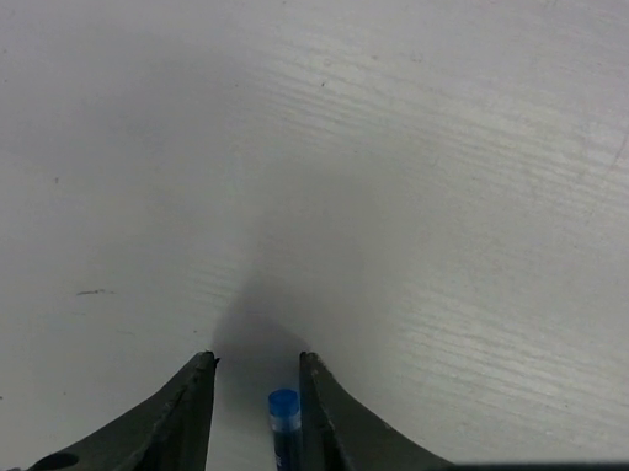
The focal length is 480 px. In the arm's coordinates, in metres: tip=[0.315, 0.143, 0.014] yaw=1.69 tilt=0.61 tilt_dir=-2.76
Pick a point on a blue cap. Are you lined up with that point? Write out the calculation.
Blue cap: pixel (284, 402)
Going straight down, the gripper lands at: (266, 353)
Offset right in the image ≈ 0.008 m
Offset up in the image ≈ -0.013 m
Image right, in the arm's axes = (cos(yaw), sin(yaw)) = (cos(1.69), sin(1.69)) = (-0.119, 0.993)
Image up, in the arm's axes = (-sin(yaw), cos(yaw)) = (-0.993, -0.119)
Move = offset right × image right + offset up × image up = 0.008 × (-0.119, 0.993) + (-0.013) × (-0.993, -0.119) = (0.012, 0.009) m
New position = tip + move = (0.315, 0.143) + (0.012, 0.009) = (0.327, 0.152) m
Distance to move = √(0.012² + 0.009²) = 0.015 m
Lined up (within 0.02 m)? 0.015 < 0.02, so yes
